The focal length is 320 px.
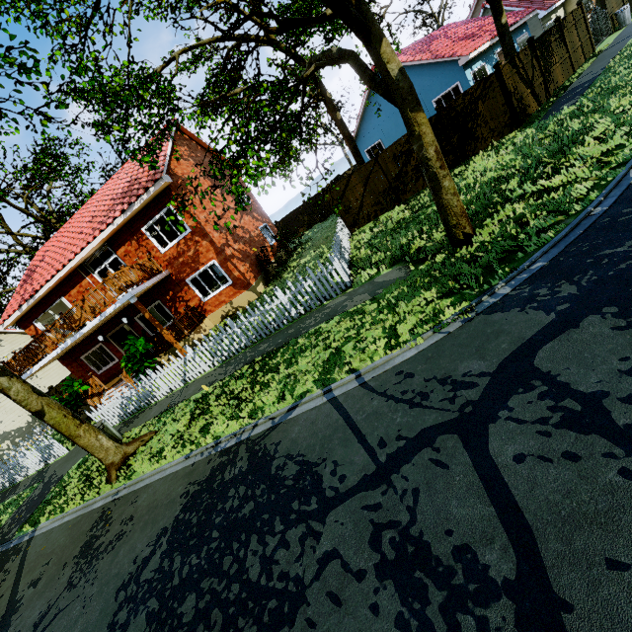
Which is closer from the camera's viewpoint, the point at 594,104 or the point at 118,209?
the point at 594,104

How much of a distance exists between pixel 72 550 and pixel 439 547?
7932 mm

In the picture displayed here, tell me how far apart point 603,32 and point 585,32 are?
2.70m

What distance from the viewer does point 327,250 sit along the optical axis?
15.0 m

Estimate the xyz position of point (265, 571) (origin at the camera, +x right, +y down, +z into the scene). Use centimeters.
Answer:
(-57, 287, 355)

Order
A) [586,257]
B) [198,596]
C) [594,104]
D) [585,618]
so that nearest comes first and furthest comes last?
1. [585,618]
2. [198,596]
3. [586,257]
4. [594,104]

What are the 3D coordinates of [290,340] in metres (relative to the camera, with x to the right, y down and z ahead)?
(-0.70, 0.67, 8.81)

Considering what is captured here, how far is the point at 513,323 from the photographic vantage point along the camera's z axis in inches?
173

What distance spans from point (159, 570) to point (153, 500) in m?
2.04

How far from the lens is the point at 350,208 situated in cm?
1521

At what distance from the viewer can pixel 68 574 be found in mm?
5996

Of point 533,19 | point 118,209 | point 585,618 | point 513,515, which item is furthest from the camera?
point 533,19

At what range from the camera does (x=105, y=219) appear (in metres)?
14.8

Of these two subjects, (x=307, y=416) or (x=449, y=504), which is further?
(x=307, y=416)

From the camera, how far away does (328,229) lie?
20.6 metres

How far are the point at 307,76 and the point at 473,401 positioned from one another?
7.75 metres

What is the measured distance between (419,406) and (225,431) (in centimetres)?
443

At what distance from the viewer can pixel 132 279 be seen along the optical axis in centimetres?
1368

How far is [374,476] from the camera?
371 cm

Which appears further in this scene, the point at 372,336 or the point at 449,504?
the point at 372,336

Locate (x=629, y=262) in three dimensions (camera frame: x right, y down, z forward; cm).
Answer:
(403, -69, 406)

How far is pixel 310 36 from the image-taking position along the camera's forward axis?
12836 mm

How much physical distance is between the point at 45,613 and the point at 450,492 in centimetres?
719
